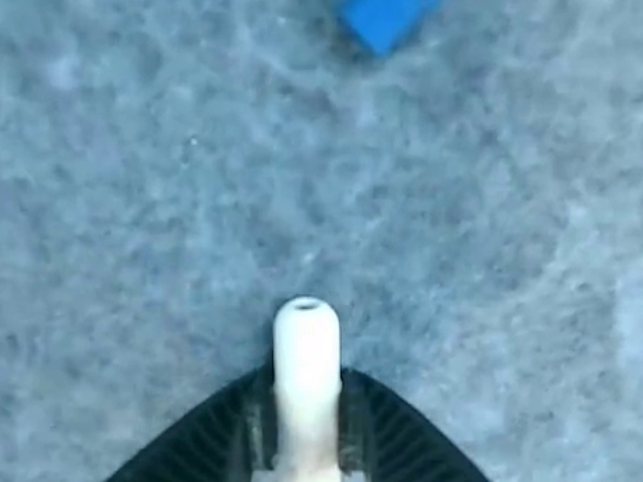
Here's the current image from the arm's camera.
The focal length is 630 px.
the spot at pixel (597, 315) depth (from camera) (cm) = 14.3
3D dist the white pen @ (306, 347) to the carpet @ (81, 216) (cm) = 5.8
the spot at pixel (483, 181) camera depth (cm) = 13.5
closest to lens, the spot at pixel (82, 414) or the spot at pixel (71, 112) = spot at pixel (71, 112)
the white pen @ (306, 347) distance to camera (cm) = 12.6
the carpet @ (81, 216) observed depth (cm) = 13.9
